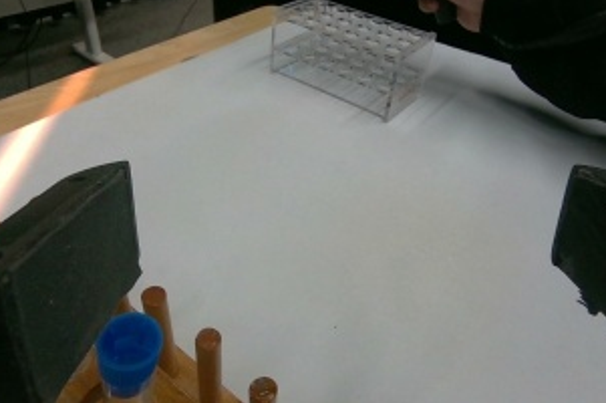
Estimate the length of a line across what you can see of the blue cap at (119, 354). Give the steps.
Actual size ≈ 2.0 cm
Edge pixels: (97, 354), (158, 354)
Size in pixels = 158 − 97 = 61 px
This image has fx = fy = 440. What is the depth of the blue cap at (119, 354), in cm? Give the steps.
Distance from the camera = focal length × actual size / size in pixels = 440 × 2.0 / 61 = 14.4 cm
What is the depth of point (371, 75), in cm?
48.7
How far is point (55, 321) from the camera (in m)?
0.063
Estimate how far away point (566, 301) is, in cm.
28.6
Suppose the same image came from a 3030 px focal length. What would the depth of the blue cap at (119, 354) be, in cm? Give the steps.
Distance from the camera = focal length × actual size / size in pixels = 3030 × 2.0 / 61 = 99.3 cm
